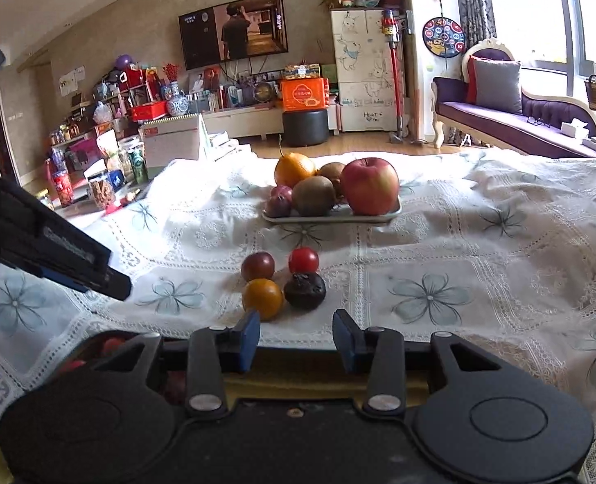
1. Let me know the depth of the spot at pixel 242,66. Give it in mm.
2999
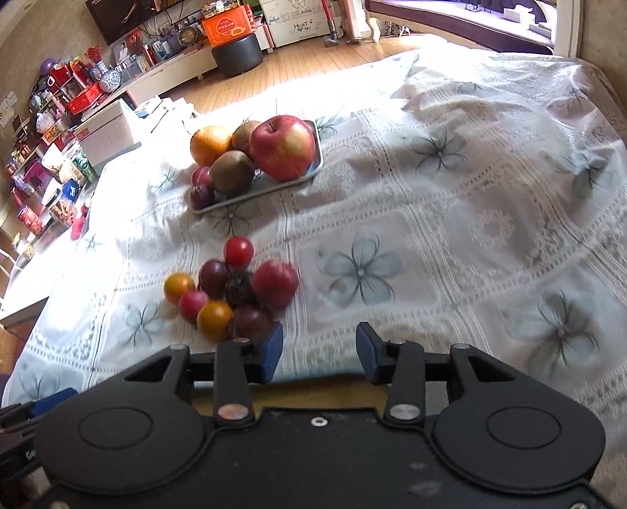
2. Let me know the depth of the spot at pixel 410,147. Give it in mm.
328
